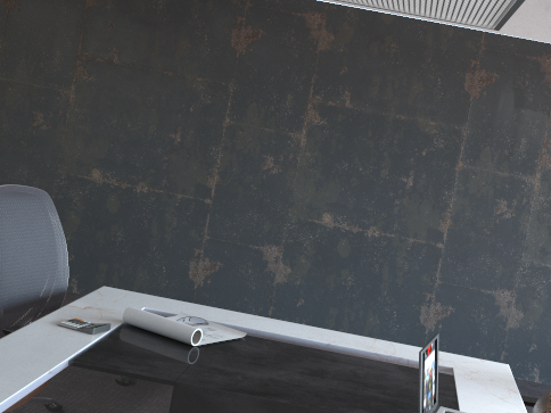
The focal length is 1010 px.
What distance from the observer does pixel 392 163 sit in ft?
24.9

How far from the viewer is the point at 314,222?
303 inches

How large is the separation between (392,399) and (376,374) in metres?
0.32

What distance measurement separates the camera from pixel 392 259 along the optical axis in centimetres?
764

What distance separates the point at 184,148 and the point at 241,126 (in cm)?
47

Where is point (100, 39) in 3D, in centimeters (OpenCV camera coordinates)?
(-132, -128, 782)

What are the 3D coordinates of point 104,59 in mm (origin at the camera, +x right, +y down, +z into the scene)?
(-1294, -1121, 7823)

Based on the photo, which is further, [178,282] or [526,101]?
[178,282]

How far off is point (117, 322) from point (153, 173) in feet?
12.4

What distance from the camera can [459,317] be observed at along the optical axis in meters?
7.60

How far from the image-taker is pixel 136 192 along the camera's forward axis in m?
7.87

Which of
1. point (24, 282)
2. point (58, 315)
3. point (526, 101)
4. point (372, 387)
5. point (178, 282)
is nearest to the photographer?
point (372, 387)

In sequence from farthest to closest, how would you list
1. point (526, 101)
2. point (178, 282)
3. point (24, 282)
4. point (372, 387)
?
point (178, 282) > point (526, 101) > point (24, 282) > point (372, 387)

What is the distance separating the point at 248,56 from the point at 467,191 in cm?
195

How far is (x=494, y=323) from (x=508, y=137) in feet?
4.66

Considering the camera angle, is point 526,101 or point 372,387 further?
point 526,101

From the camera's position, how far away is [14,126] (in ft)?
26.1

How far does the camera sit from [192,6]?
7698 mm

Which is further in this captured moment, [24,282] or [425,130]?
[425,130]

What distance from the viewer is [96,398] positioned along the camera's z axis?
318 cm

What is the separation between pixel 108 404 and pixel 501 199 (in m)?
4.91

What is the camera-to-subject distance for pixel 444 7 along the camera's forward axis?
464 cm

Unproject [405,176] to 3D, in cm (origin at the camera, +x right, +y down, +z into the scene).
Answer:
(98, -22, 758)
